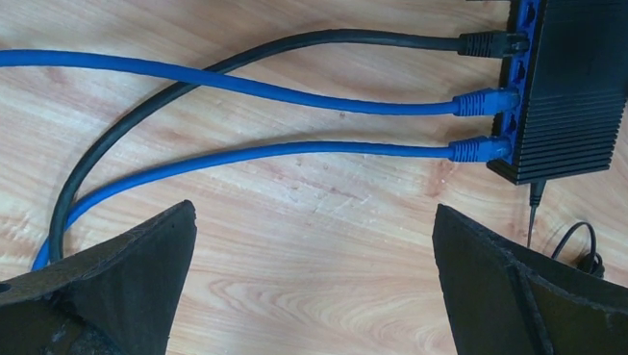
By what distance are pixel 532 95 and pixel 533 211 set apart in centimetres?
9.1

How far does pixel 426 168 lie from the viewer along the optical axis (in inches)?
9.80

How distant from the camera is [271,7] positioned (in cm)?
18.9

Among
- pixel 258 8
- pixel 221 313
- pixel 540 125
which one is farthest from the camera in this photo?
pixel 221 313

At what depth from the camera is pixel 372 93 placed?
0.22 m

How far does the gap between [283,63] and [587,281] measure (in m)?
0.16

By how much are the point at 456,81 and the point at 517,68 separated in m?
0.03

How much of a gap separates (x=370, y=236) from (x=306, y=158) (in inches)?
2.77

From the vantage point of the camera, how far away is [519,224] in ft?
0.94

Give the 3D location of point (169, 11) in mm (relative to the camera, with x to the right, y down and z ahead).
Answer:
(-63, -73, 179)

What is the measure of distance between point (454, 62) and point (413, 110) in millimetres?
35

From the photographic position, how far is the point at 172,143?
206 millimetres

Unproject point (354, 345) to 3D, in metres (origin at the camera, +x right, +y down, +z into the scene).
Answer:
(0.029, 0.120, 0.301)

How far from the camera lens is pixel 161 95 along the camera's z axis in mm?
190

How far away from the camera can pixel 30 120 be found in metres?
0.19

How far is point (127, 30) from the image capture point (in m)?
0.18

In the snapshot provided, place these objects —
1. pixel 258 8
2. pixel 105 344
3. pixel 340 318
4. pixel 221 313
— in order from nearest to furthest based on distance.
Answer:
pixel 105 344 → pixel 258 8 → pixel 221 313 → pixel 340 318

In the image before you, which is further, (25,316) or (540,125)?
(540,125)

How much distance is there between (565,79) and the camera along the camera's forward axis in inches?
8.35

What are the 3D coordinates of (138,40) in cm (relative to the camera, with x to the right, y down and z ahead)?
(-7.8, -6.1, 18.2)

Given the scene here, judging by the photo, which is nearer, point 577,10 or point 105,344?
point 105,344

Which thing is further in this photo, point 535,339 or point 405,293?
point 405,293

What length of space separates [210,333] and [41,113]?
0.525 feet
